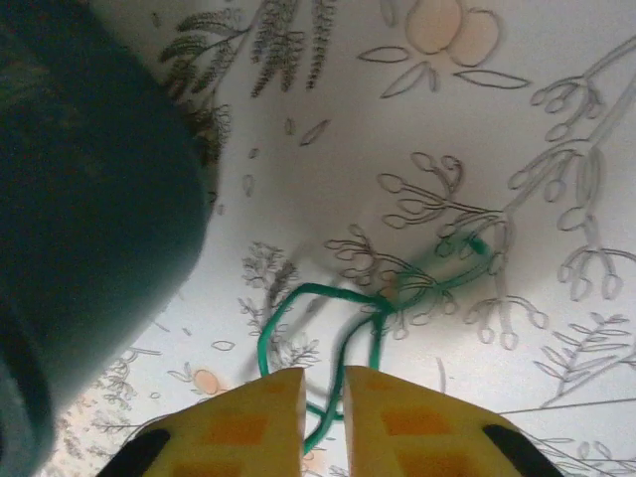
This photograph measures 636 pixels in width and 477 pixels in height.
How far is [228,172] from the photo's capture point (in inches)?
4.06

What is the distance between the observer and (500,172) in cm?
7.9

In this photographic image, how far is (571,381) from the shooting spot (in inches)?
3.69

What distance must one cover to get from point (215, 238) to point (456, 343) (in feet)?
0.241

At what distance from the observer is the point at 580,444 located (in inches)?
3.97

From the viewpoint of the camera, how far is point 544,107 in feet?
0.235

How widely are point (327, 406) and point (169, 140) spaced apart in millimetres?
96

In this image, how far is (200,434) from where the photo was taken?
0.063 meters

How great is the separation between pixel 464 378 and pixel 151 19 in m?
0.121

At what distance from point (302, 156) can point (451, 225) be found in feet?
0.126

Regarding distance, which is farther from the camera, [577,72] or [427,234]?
[427,234]

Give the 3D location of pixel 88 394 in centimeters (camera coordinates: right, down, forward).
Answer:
(-11.4, 7.6, 18.8)

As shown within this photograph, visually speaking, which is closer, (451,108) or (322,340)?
(451,108)

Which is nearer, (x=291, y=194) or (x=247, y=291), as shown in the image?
(x=291, y=194)

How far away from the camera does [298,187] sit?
0.098 meters

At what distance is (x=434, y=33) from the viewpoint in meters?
0.073

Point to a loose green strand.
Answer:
[328, 290]

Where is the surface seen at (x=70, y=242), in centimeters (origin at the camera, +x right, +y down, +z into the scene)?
(-4.0, 0.1, 6.1)
